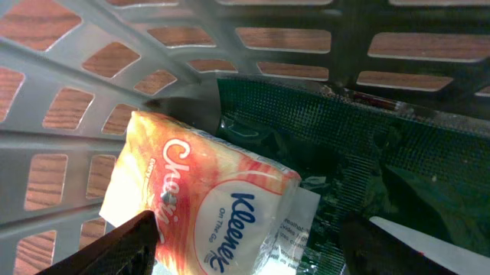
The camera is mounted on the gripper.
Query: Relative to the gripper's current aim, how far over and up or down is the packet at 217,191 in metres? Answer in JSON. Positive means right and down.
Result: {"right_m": -0.009, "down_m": -0.019}
